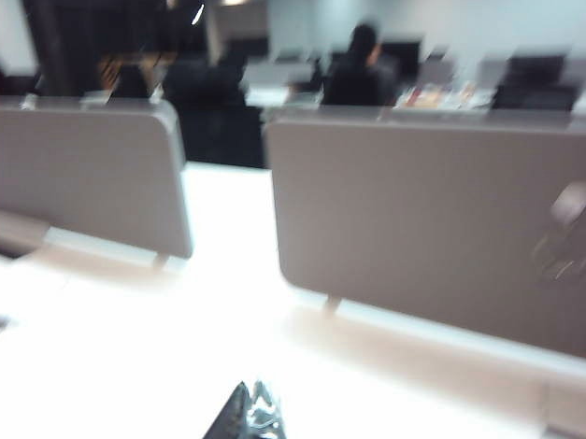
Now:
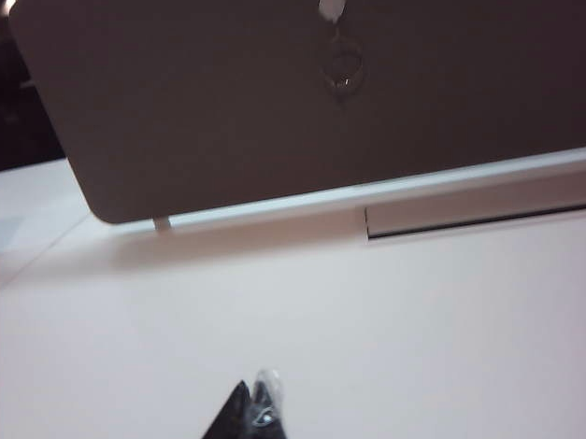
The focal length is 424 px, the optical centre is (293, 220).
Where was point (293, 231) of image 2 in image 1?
[459, 373]
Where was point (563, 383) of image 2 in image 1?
out of view
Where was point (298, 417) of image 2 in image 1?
out of view
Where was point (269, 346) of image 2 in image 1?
out of view
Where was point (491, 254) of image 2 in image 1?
out of view
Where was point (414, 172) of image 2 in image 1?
out of view
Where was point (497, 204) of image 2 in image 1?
out of view
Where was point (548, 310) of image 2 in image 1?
out of view
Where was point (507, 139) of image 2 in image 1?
out of view
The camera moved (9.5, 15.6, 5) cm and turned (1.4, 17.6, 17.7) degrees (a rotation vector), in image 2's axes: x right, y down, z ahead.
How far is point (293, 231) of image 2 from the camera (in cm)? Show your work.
Match in image 1: (459, 373)
Lens distortion: small
Without the rotation = (459, 373) rotated by (-1.4, -17.6, -17.7) degrees = (360, 337)
Disparity in y = 337 - 231 = 106 px
Pixels from centre = 337 - 220 = 117 px
Depth = (focal length * move down - pixels from centre * move ahead) / disparity = (424 * 15.6 - 117 * 5) / 106 = (6614.4 - 585) / 106 = 6029.4 / 106 = 56.9 cm
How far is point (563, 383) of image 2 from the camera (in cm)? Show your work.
Match in image 1: out of view, so can't triangulate
Depth by eye ~ 27.9 cm
